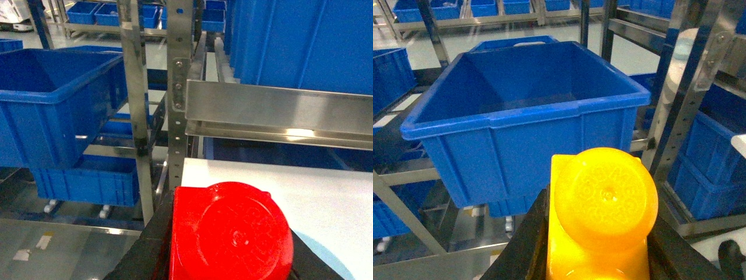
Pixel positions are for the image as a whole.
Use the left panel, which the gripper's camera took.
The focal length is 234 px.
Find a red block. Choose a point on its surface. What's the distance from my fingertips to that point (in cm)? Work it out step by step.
Where the fingertips would meet: pixel (211, 198), depth ≈ 10.1 cm
Red block: pixel (230, 233), depth ≈ 6.4 cm
Ahead = object depth - fingertip depth = 6.4 - 10.1 = -3.7 cm
Right of the fingertips ≈ 0.2 cm
Down from the fingertips ≈ 0.1 cm
Total distance = √(ahead² + right² + down²) = √((-3.7)² + 0.2² + 0.1²) = 3.7 cm
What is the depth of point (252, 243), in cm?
6.0
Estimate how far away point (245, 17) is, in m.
0.343
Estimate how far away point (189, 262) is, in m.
0.059
